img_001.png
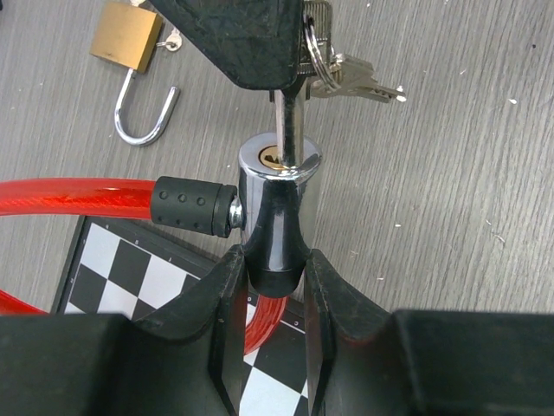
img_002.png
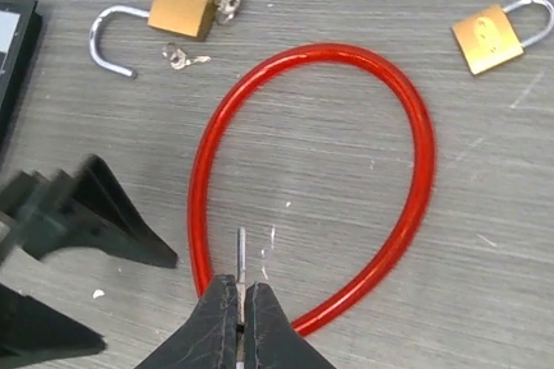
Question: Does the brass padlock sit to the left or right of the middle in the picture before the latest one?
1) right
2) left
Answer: 2) left

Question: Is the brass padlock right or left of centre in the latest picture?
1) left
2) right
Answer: 2) right

